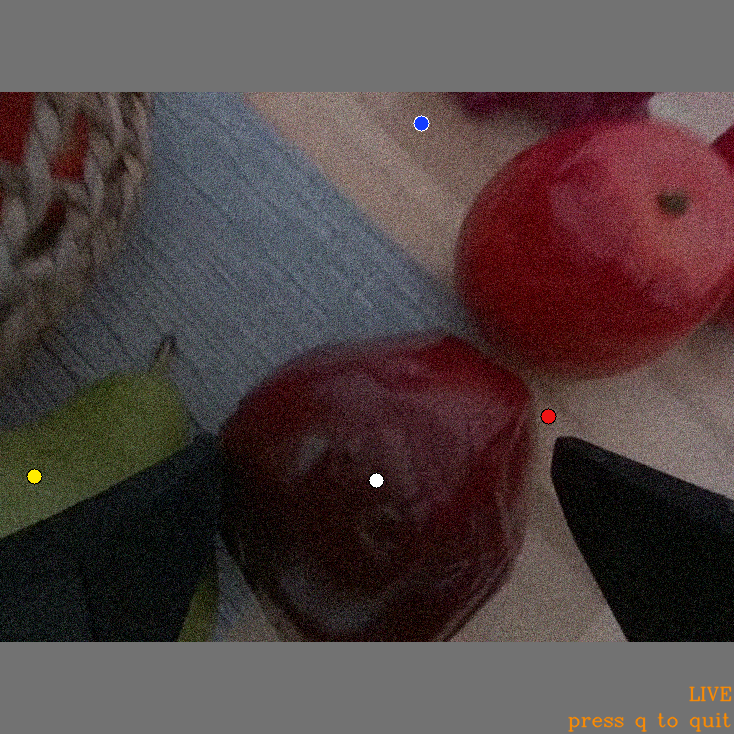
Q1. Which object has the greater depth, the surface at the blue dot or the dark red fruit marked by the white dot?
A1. the surface at the blue dot

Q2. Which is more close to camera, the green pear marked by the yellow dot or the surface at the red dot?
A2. the green pear marked by the yellow dot

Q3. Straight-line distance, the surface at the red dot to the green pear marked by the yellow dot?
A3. around 6.3 inches

